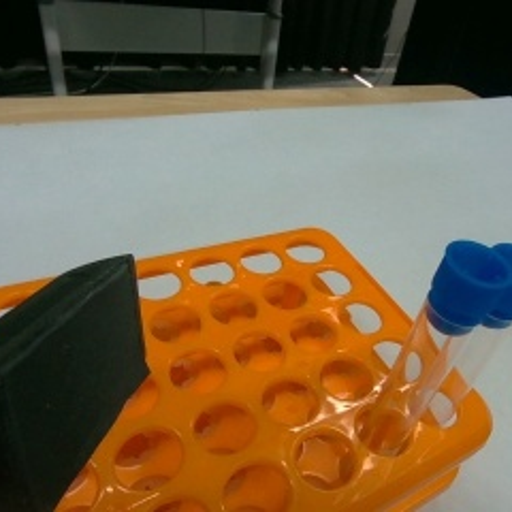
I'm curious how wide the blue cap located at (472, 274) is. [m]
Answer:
0.015 meters
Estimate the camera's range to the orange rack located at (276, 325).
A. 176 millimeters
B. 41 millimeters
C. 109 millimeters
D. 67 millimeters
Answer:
A.
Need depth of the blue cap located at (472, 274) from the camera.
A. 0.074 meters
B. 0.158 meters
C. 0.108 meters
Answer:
C.
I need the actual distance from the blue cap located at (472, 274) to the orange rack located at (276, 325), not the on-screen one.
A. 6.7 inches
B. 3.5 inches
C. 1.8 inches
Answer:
B.
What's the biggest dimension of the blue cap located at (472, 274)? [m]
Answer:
0.023 meters
